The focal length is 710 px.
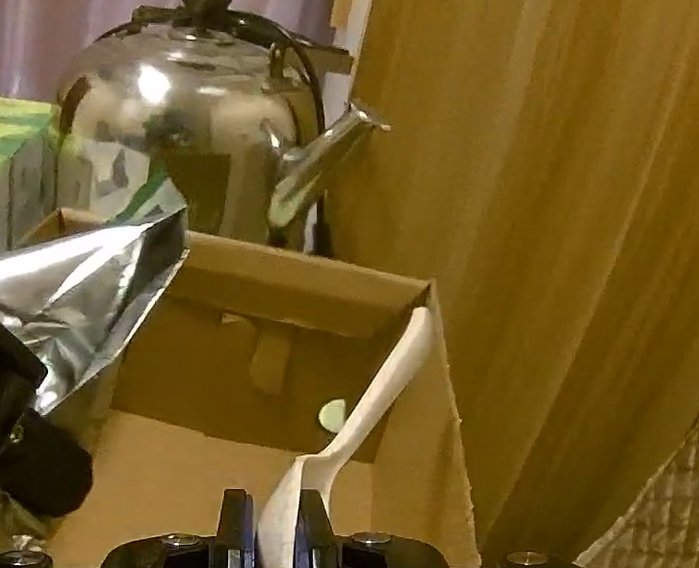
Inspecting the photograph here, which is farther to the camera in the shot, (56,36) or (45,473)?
(56,36)

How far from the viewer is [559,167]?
2.169 feet

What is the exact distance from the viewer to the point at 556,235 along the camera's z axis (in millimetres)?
693

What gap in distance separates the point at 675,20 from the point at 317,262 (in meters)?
0.46

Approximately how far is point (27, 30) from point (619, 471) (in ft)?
4.45

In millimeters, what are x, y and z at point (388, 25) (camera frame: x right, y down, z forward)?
(38, -226, 605)

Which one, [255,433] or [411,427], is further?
[255,433]

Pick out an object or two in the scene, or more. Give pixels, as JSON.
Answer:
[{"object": "white plastic spoon", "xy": [356, 428]}]

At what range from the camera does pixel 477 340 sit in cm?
74.5

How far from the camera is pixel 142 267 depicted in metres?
0.17

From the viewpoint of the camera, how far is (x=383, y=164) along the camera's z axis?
65.9 centimetres

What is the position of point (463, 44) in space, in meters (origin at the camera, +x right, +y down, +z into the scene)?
(0.104, -0.211, 0.611)

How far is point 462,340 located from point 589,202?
194mm

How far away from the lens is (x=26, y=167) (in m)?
0.55

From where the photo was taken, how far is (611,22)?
1.970 feet

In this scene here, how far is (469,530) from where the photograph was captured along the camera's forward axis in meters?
0.21

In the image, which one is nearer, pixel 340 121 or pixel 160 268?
pixel 160 268

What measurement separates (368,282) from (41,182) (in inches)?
13.84
